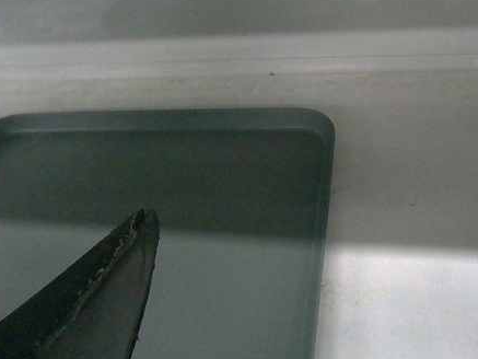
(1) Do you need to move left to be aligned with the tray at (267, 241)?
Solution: Yes
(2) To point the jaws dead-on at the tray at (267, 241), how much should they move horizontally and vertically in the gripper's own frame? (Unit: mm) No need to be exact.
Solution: To line the gripper up with the tray at (267, 241) in its own frame, it should move 28 millimeters left and 143 millimeters down.
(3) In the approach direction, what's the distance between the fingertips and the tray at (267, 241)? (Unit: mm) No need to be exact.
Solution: Measured along the approach axis, the fingertips are short of the tray at (267, 241) by 135 millimeters.
